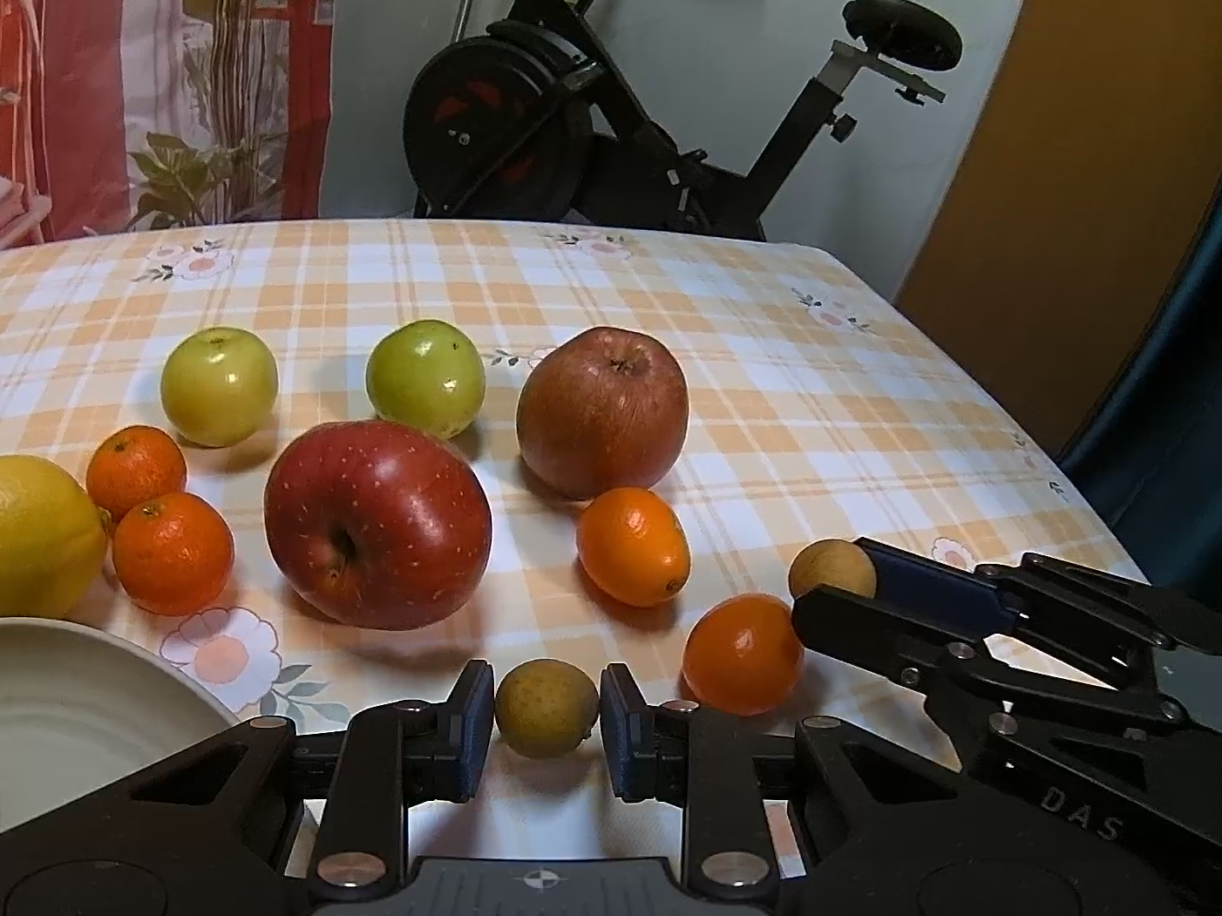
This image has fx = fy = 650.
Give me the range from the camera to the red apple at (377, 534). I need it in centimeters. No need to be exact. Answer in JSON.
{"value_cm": 16}
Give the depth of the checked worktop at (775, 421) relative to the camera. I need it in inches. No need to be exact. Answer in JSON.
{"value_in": 12}
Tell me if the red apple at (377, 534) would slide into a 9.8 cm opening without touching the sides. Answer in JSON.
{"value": true}
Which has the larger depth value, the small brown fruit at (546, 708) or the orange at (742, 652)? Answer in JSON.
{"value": "orange"}
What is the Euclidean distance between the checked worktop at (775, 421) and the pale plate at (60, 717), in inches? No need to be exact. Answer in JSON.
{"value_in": 13}
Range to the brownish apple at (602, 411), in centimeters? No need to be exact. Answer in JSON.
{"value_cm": 22}
